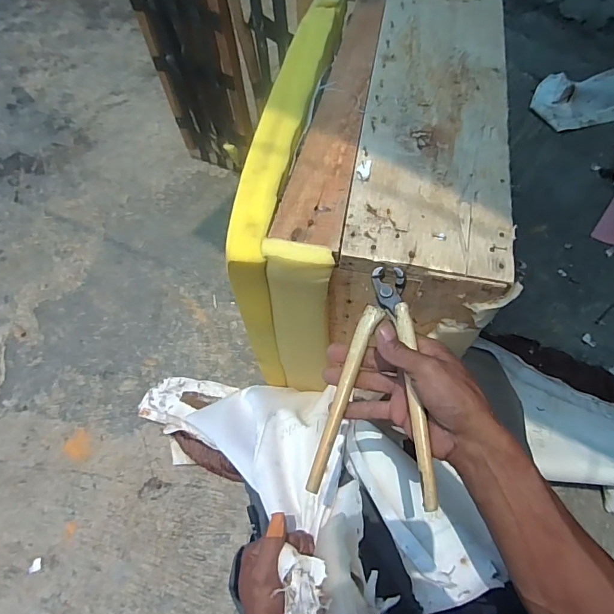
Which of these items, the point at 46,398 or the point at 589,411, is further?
the point at 46,398

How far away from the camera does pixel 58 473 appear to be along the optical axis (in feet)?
2.701

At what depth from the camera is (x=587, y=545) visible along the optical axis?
12.85 inches

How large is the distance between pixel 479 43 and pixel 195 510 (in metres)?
0.866

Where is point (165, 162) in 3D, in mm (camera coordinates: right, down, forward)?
(-357, -371, 1166)

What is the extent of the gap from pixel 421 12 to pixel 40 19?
1.329 metres

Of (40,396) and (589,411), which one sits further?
(40,396)

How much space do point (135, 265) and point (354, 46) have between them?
0.677m

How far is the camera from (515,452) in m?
0.339

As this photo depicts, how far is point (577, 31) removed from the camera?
134.1cm

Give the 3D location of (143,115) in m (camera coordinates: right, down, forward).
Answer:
(-0.439, -0.521, 1.238)

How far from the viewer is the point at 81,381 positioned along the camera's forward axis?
90.7 centimetres

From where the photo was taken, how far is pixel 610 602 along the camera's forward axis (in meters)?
0.308

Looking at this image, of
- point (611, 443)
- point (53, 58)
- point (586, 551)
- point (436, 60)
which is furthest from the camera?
point (53, 58)

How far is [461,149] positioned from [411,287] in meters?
0.177

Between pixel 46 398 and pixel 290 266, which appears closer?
pixel 290 266

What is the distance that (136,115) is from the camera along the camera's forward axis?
1.239m

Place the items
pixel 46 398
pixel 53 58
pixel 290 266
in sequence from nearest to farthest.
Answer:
pixel 290 266, pixel 46 398, pixel 53 58

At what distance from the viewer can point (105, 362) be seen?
3.014ft

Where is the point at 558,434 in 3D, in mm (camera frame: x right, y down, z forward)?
(464, 235, 766)

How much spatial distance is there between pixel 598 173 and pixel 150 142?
1176 millimetres

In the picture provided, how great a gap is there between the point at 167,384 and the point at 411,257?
24.62 inches

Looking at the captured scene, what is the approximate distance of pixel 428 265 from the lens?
42.3 cm
